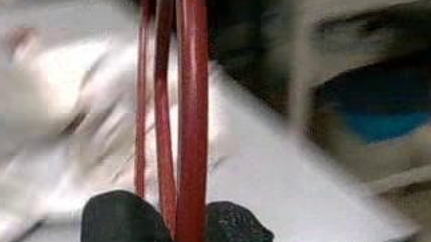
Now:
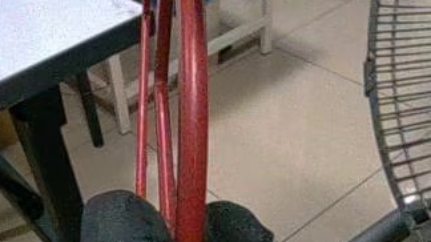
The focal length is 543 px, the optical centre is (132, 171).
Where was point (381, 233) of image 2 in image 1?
out of view
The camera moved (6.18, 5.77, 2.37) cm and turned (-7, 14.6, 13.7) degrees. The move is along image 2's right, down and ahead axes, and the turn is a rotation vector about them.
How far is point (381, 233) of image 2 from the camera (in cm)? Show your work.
In image 1: out of view, so can't triangulate
Estimated depth ≈ 50.8 cm
